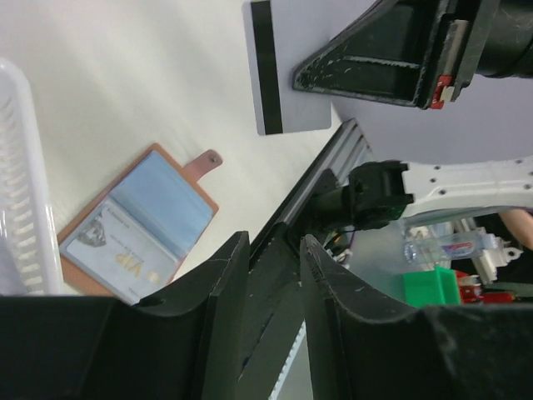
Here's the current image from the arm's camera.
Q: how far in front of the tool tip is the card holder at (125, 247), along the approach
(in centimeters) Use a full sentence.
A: Moving straight along its axis, the tool tip reaches the level of the card holder at (125, 247) after 7.2 cm.
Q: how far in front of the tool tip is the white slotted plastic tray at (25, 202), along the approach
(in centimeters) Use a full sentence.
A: Moving straight along its axis, the tool tip reaches the level of the white slotted plastic tray at (25, 202) after 7.6 cm.
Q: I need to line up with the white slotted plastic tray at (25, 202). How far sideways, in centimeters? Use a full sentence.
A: The left-right offset of the white slotted plastic tray at (25, 202) with respect to the end effector is 19.1 cm to the left.
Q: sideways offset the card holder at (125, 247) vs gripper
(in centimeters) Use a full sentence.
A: Relative to the jaws, the side-to-side position of the card holder at (125, 247) is 13.2 cm to the left.
